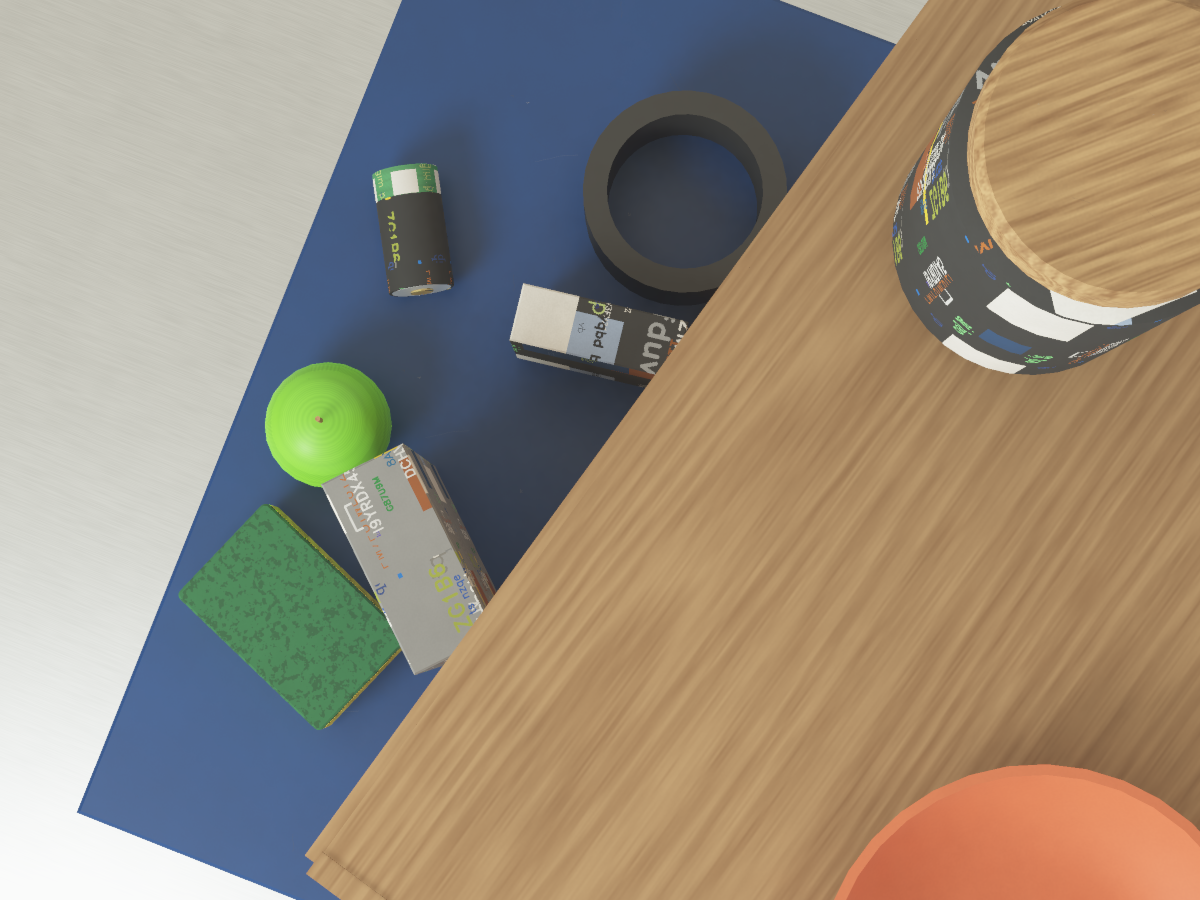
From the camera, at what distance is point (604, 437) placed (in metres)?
1.12

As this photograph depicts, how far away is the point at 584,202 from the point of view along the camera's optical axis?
1079 mm

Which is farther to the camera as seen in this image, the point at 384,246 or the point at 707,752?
the point at 384,246

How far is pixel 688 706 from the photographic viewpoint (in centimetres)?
65.4

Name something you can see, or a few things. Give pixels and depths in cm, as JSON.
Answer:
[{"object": "sponge", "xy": [293, 616], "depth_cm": 108.3}, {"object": "battery", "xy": [413, 230], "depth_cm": 109.4}]

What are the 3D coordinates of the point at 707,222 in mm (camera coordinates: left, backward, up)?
(-55, -1126, 116)

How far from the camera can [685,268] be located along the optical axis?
3.529 feet

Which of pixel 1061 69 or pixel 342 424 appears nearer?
pixel 1061 69

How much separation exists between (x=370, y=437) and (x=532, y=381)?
95 mm

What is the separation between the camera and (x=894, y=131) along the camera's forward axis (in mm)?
665

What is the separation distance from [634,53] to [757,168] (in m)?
0.10

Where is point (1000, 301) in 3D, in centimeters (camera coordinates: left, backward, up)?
(-10.1, -55.8, 3.7)

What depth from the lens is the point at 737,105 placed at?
3.547 ft

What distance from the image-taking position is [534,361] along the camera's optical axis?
1.12m

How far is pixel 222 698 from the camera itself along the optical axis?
111.2cm

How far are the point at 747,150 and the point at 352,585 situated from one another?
0.29 m

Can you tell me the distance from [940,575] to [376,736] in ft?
1.68

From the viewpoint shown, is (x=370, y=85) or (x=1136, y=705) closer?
(x=1136, y=705)
